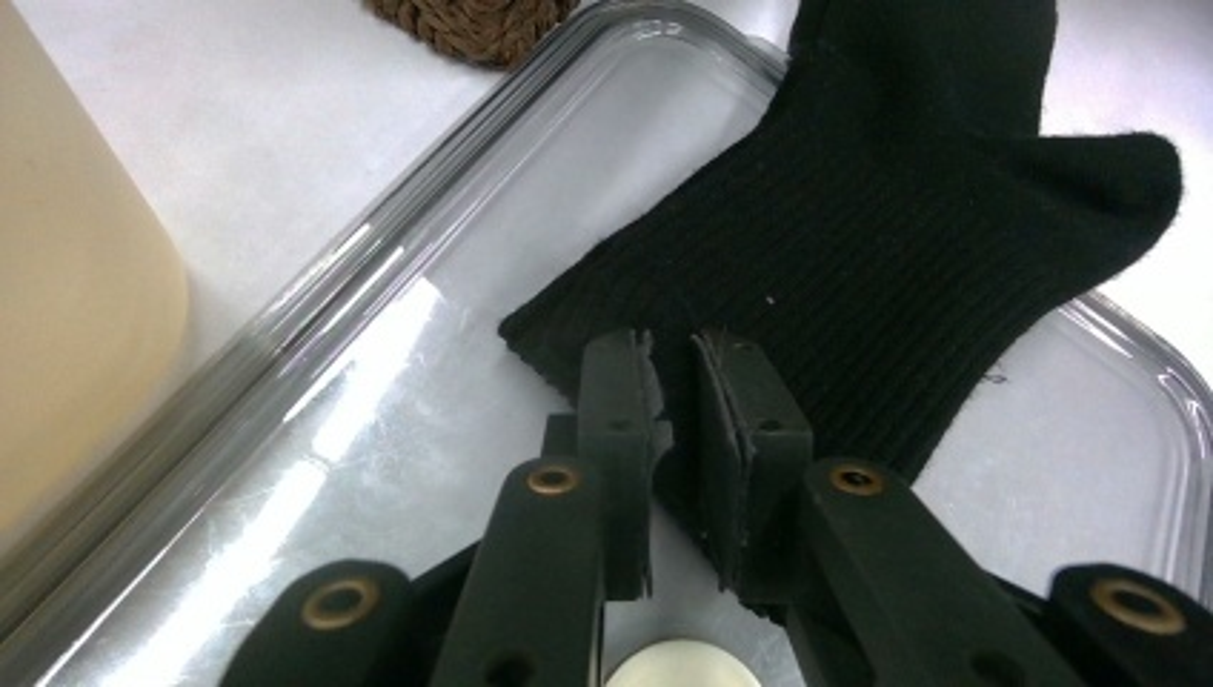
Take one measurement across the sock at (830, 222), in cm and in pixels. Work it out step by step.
True span ≈ 7.0 cm
Endpoints: (742, 138), (985, 368)
Span in pixels = √((985 - 742)² + (368 - 138)²) = 335 px
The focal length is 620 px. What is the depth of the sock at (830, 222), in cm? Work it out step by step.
Distance = focal length × true span / span in pixels = 620 × 7.0 / 335 = 13.0 cm
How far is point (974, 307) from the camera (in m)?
0.129
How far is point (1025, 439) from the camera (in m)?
0.149
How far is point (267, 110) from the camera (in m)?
0.128
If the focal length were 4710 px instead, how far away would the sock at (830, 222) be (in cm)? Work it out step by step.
Distance = focal length × true span / span in pixels = 4710 × 7.0 / 335 = 98.4 cm
